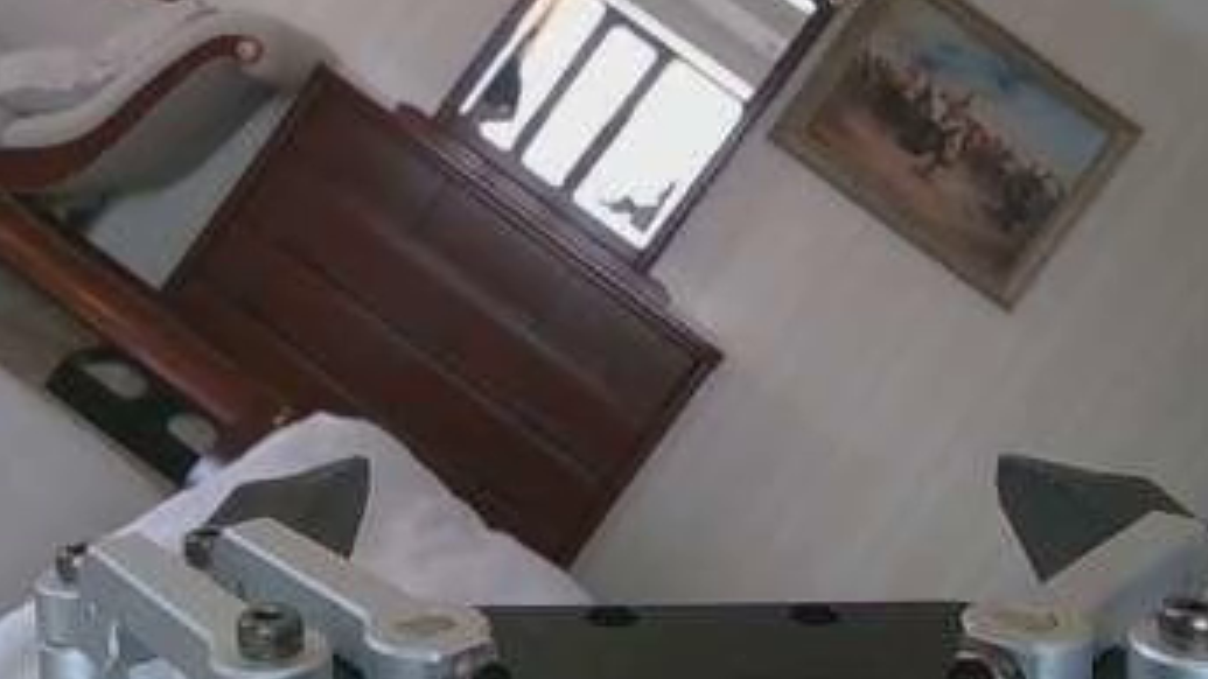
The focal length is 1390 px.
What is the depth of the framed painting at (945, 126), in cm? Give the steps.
True size ≈ 77.8 cm
Edge pixels: (832, 45), (1073, 218)
Size in the image = √((1073 - 832)² + (218 - 45)²) = 297 px
Depth = focal length × true size / size in the image = 1390 × 77.8 / 297 = 364.1 cm
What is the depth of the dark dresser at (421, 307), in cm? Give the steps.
True size ≈ 110.9 cm
Edge pixels: (244, 178), (638, 464)
Size in the image = √((638 - 244)² + (464 - 178)²) = 487 px
Depth = focal length × true size / size in the image = 1390 × 110.9 / 487 = 316.5 cm
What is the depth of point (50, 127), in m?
2.895
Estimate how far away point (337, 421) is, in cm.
160.0
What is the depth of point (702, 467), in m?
3.602
